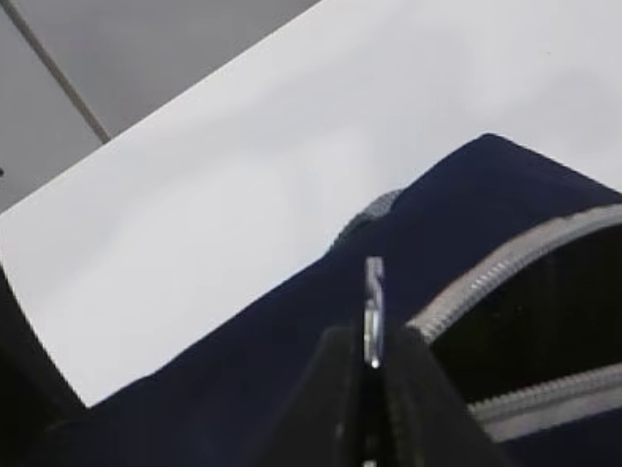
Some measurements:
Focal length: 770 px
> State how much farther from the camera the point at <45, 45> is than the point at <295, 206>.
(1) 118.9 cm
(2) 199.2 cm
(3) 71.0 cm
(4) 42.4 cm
(4) 42.4 cm
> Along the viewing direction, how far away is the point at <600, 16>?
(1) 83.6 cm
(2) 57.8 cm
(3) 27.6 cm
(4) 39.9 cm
(2) 57.8 cm
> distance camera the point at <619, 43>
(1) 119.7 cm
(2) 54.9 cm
(2) 54.9 cm
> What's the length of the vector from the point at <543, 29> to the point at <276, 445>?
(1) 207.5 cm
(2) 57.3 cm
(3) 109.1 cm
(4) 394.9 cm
(2) 57.3 cm
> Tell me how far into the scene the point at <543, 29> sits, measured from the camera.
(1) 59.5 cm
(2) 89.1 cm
(1) 59.5 cm
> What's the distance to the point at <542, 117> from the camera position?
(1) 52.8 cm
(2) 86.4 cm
(1) 52.8 cm
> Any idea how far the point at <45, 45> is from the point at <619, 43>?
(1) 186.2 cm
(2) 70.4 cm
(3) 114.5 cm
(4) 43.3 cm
(2) 70.4 cm
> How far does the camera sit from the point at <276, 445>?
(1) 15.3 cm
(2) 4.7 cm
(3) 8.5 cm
(3) 8.5 cm
